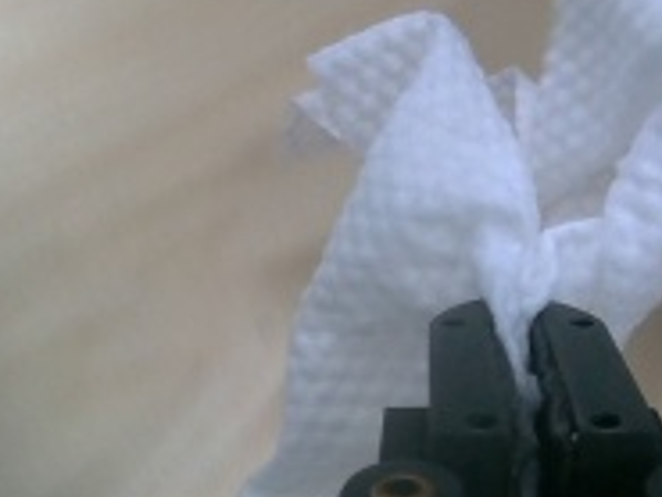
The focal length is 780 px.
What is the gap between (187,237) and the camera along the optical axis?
0.641ft

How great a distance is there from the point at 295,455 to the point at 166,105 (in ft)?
0.39

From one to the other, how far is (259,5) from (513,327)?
18.3 cm

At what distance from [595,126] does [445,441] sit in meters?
0.10

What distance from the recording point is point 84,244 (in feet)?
0.63

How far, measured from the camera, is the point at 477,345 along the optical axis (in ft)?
0.30

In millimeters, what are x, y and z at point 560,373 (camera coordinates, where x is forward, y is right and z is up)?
(82, 25, -14)

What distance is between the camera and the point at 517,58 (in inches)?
10.13

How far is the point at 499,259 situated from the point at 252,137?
4.97 inches

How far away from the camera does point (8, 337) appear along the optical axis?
6.82 inches

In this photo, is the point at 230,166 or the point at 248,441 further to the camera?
the point at 230,166

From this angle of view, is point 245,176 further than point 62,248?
Yes

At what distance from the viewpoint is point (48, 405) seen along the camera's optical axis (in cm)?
16.5

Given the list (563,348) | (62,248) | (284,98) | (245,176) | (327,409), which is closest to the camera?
(563,348)

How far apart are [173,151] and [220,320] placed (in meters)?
0.05

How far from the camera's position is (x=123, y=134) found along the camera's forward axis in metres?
0.21

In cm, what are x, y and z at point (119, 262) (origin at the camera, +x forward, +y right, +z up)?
(18.9, -4.8, -0.4)

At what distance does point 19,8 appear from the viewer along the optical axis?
0.24 meters

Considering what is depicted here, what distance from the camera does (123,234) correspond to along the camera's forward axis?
0.19 m

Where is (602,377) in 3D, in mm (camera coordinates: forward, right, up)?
(79, 29, -14)

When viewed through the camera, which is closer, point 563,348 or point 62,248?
point 563,348

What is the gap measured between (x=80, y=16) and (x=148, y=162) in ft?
0.19

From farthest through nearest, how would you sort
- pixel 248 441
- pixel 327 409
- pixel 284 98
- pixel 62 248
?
pixel 284 98 > pixel 62 248 > pixel 248 441 > pixel 327 409
